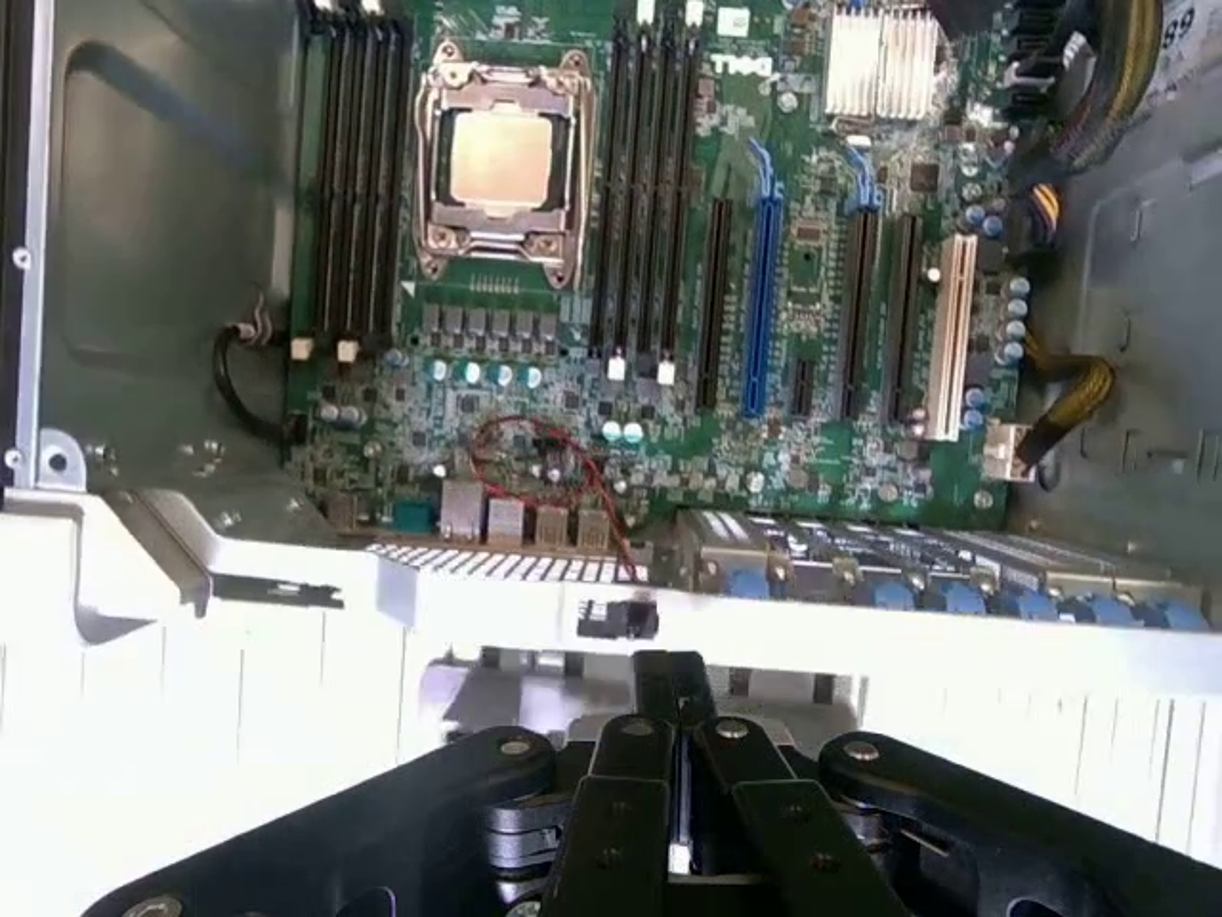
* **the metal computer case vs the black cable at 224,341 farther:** black cable
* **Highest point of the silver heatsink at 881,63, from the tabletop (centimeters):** 2.7
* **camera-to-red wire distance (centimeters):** 33.1
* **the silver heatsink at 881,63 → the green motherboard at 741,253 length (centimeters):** 9.5
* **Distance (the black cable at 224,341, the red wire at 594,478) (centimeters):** 15.8
